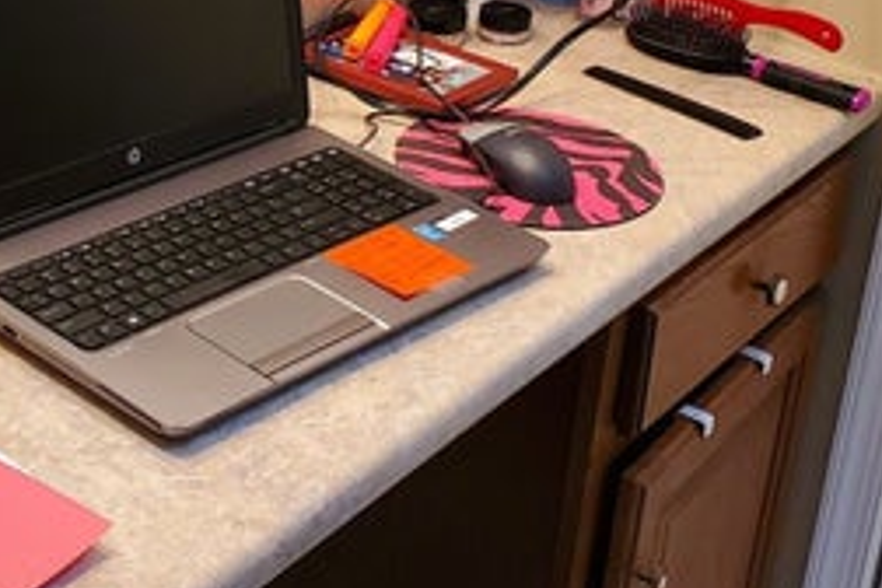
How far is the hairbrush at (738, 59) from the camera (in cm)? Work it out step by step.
Opposite edges: (627, 22), (869, 92)
Real size parallel to the image plane ≈ 24.7 cm
Size in the image = √((869 − 627)² + (92 − 22)²) = 252 px
Focal length ≈ 1800 px
Depth = focal length × real size ÷ size in the image = 1800 × 24.7 ÷ 252 = 176.4 cm
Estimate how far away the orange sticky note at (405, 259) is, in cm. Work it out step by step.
Opposite edges: (325, 256), (468, 271)
Real size parallel to the image plane ≈ 10.7 cm
Size in the image = √((468 − 325)² + (271 − 256)²) = 144 px
Depth = focal length × real size ÷ size in the image = 1800 × 10.7 ÷ 144 = 133.8 cm
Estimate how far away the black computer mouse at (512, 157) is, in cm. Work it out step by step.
Opposite edges: (462, 138), (575, 183)
Real size parallel to the image plane ≈ 10.0 cm
Size in the image = √((575 − 462)² + (183 − 138)²) = 122 px
Depth = focal length × real size ÷ size in the image = 1800 × 10.0 ÷ 122 = 147.5 cm
